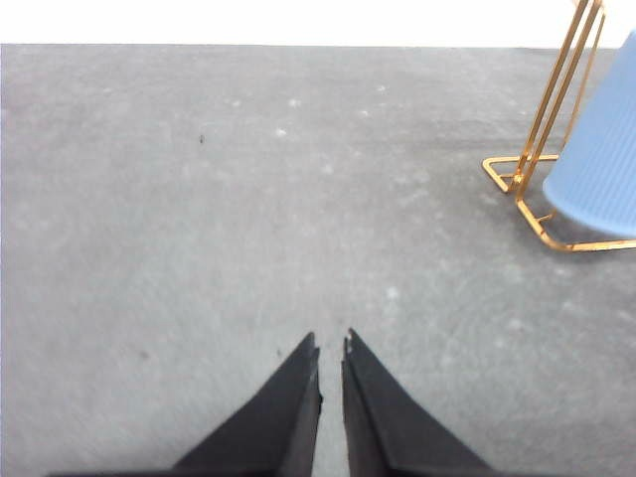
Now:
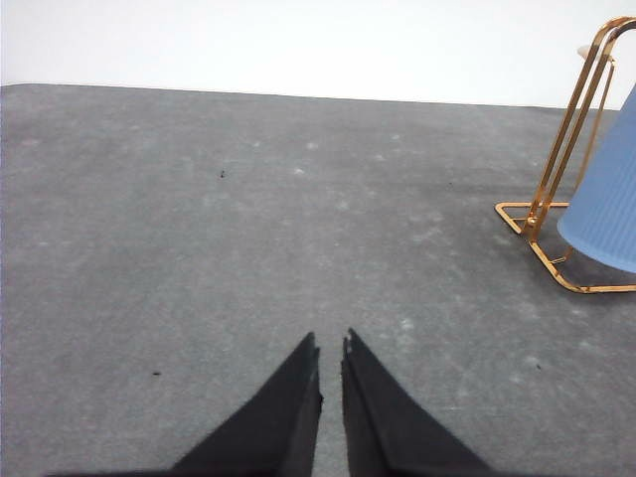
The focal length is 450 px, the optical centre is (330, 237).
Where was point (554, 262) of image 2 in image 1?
[539, 220]
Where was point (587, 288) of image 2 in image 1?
[572, 246]
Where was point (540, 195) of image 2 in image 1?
[528, 149]
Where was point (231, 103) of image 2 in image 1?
[207, 58]
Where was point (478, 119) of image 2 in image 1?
[467, 65]
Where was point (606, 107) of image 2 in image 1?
[599, 46]
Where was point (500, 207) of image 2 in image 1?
[487, 163]
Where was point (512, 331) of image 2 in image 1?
[496, 294]
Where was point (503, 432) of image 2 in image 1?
[485, 397]
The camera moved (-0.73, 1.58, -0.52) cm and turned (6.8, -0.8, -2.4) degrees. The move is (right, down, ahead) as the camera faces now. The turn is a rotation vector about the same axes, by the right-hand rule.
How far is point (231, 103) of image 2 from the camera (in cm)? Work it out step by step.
Match in image 1: (207, 58)
Lens distortion: small
Corrected for the turn = (207, 58) rotated by (-6.8, 0.8, 2.4) degrees = (225, 113)
Shift in y = 113 - 103 = 10 px
Pixels from centre = 113 - 237 = -124 px
Depth = (focal length * move down - pixels from centre * move ahead) / shift = (450 * 1.58 - (-124) * (-0.52)) / 10 = (711 - 64.48) / 10 = 646.52 / 10 = 64.7 cm
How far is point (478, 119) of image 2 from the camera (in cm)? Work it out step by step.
Match in image 1: (467, 65)
Lens distortion: small
Corrected for the turn = (467, 65) rotated by (-6.8, 0.8, 2.4) degrees = (475, 129)
Shift in y = 129 - 119 = 10 px
Pixels from centre = 129 - 237 = -108 px
Depth = (focal length * move down - pixels from centre * move ahead) / shift = (450 * 1.58 - (-108) * (-0.52)) / 10 = (711 - 56.16) / 10 = 654.84 / 10 = 65.5 cm
